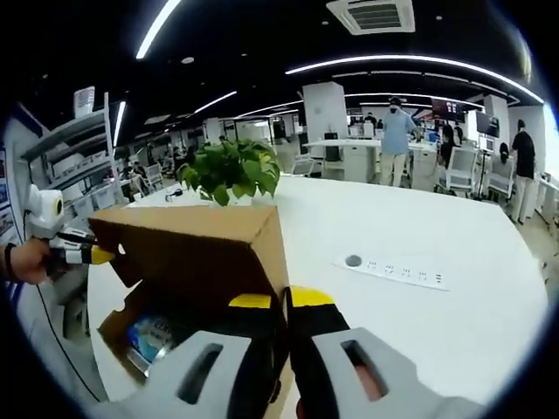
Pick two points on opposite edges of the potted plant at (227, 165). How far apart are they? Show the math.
True span ≈ 17.6 cm
Edges: (224, 141), (232, 197)
Span in pixels = sqrt((232 - 224)^2 + (197 - 141)^2) = 57 px
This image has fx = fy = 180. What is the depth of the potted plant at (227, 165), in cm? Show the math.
Distance = focal length * true span / span in pixels = 180 * 17.6 / 57 = 55.6 cm
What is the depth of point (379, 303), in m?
0.262
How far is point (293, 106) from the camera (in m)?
5.234
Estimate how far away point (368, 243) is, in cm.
42.7
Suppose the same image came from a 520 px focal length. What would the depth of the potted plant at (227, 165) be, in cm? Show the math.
Distance = focal length * true span / span in pixels = 520 * 17.6 / 57 = 160.6 cm
